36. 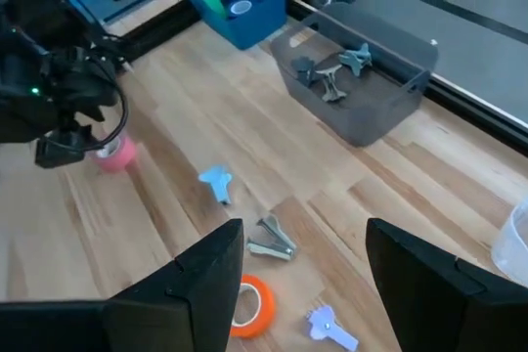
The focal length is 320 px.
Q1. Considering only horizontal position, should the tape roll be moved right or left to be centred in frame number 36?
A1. Right

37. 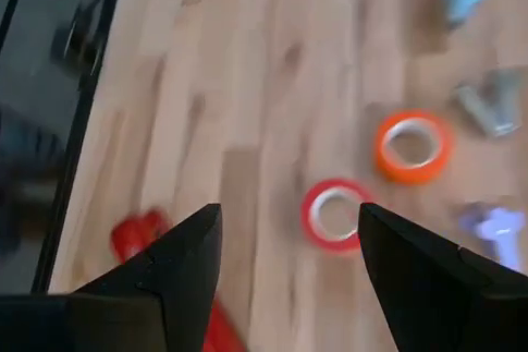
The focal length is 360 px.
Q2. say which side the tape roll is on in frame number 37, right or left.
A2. Right

